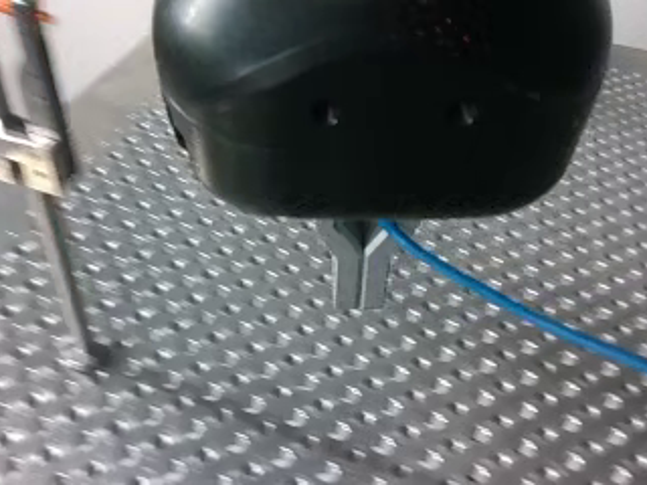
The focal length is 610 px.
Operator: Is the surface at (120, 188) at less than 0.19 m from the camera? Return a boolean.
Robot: False
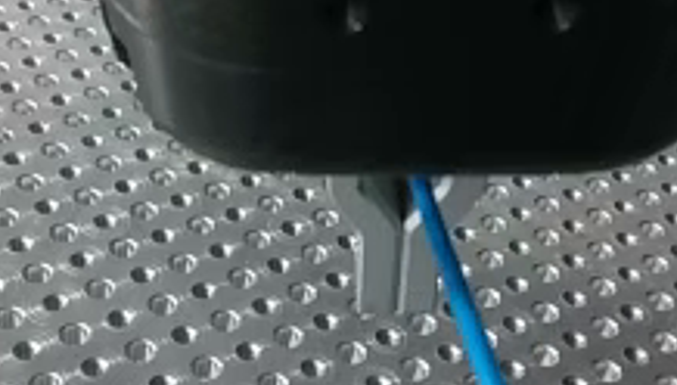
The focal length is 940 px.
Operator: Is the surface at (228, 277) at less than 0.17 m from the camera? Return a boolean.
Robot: False
